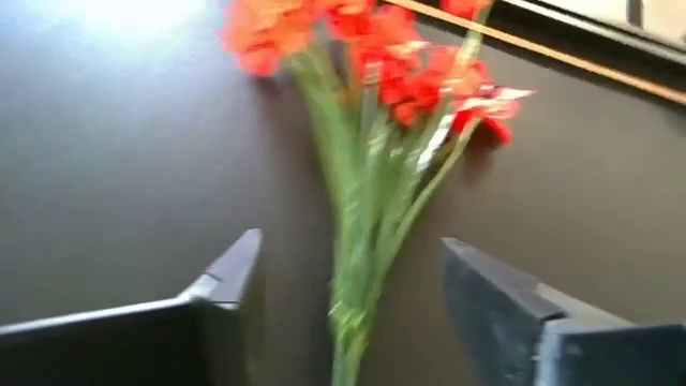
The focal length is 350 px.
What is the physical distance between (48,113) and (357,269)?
173 millimetres

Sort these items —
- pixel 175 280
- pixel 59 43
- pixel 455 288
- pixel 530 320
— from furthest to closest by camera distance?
pixel 59 43 → pixel 175 280 → pixel 455 288 → pixel 530 320

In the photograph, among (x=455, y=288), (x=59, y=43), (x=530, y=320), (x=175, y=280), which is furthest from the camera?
(x=59, y=43)

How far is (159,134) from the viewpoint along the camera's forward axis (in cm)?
17.7

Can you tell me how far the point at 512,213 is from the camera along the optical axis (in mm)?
182

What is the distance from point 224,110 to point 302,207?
70 millimetres

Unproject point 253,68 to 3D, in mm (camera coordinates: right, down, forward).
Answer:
(-54, -71, 196)

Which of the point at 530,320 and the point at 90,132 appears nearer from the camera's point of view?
the point at 530,320

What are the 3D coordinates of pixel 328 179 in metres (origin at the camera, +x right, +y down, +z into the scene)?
(-0.010, -0.007, 0.177)

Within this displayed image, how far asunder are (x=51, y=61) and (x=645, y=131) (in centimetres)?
35.3

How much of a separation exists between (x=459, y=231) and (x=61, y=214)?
0.185 metres

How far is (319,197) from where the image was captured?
0.173m

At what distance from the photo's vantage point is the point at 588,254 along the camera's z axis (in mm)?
178

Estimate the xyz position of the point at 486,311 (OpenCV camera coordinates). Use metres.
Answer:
(0.030, 0.026, 0.077)

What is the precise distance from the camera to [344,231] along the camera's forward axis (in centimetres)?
15.9

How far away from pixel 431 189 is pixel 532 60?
131 mm

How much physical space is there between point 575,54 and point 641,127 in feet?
0.210

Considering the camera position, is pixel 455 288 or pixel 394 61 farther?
pixel 394 61

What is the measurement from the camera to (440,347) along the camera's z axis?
0.150m

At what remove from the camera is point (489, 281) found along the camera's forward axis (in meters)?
0.075

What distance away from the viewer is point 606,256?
178 mm

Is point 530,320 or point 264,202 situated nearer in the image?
point 530,320

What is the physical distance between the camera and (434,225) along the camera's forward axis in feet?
0.571
